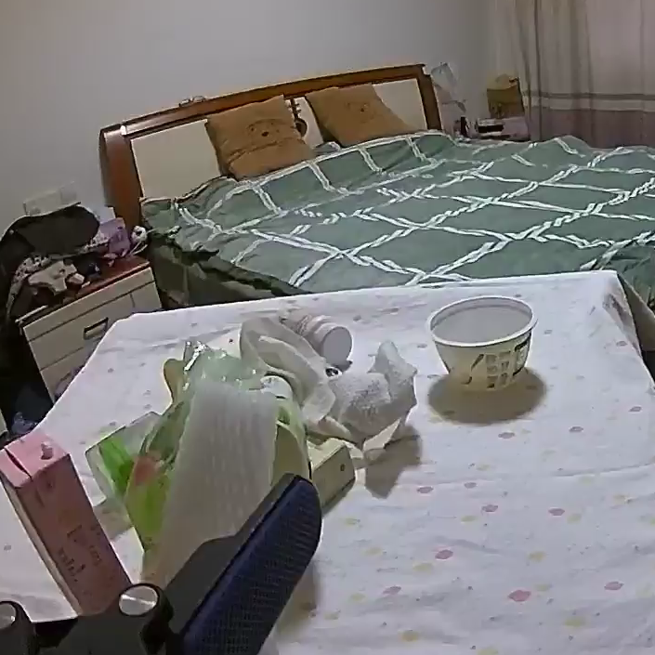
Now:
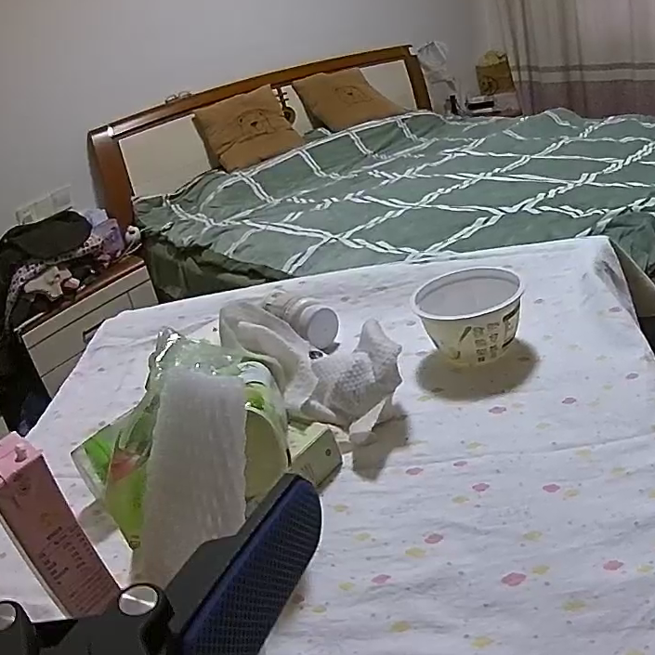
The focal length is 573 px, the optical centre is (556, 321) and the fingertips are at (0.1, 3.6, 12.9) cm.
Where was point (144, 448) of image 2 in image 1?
[169, 455]
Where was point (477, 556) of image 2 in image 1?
[484, 573]
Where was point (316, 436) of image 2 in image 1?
[332, 451]
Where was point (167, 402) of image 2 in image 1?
[196, 413]
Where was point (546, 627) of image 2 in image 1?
[549, 641]
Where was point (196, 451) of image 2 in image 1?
[223, 462]
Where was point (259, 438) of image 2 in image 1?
[286, 453]
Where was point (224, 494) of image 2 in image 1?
[248, 504]
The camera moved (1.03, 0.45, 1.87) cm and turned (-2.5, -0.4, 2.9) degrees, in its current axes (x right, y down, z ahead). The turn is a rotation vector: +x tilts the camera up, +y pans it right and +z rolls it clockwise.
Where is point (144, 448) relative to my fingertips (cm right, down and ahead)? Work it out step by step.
Match in image 1: (169, 455)
Lens distortion: too large to triangulate
Depth ≈ 22.9 cm
Right of the camera ≈ -20.8 cm
Down from the camera ≈ 6.4 cm
From the fingertips = (right, down, depth) − fingertips = (-20.8, 6.4, 22.9) − (0.1, 3.6, 12.9) = (-20.9, 2.8, 10.0) cm
Would the fingertips close on that exact spot? no
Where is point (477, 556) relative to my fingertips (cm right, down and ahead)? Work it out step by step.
Match in image 1: (484, 573)
Lens distortion: large, but it has little effect on this depth
Corrected for the turn = (484, 573) rotated by (2.5, 0.4, -2.9) degrees = (501, 547)
Shift in x = 501 − 477 = 24 px
Pixels from centre = 501 − 556 = -55 px
Depth = (focal length × move right − pixels from centre × move ahead) / shift = (573 × 1.03 − (-55) × 1.87) / 24 = (590.19 − (-102.85)) / 24 = 693.04 / 24 = 28.9 cm
Right of the camera ≈ -4.3 cm
Down from the camera ≈ 12.8 cm
From the fingertips = (right, down, depth) − fingertips = (-4.3, 12.8, 28.9) − (0.1, 3.6, 12.9) = (-4.4, 9.2, 16.0) cm
Would the fingertips close on that exact spot? no
